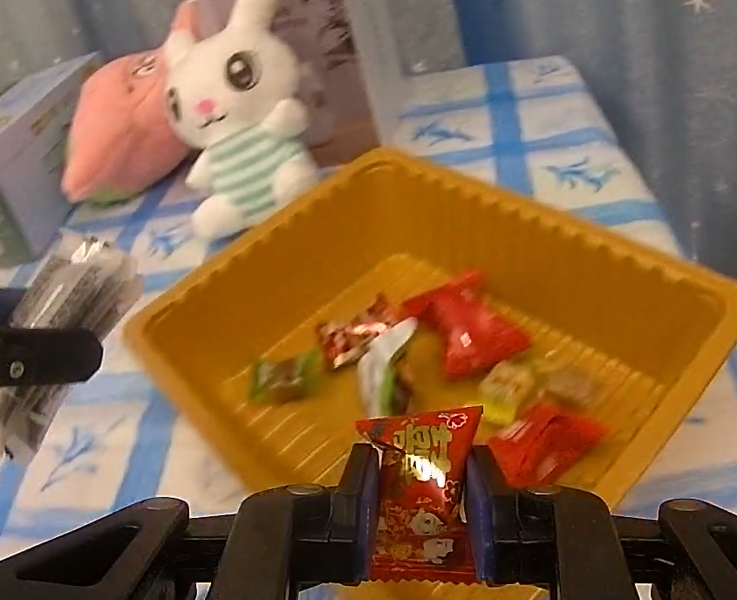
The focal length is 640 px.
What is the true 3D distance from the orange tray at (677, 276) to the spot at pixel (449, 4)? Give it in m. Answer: 0.501 m
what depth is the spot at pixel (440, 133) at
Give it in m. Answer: 0.587 m
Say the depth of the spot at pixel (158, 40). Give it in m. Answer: 0.810 m
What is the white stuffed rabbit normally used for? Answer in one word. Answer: Play
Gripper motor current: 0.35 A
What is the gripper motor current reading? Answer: 0.35 A
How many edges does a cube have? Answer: 12 edges
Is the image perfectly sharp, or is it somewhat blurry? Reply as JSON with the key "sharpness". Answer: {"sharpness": "somewhat blurry"}
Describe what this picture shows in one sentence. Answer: A gripper holds a red snack packet over a yellow-orange tray containing several small wrapped items, with plush toys on a blue and white cloth behind it.
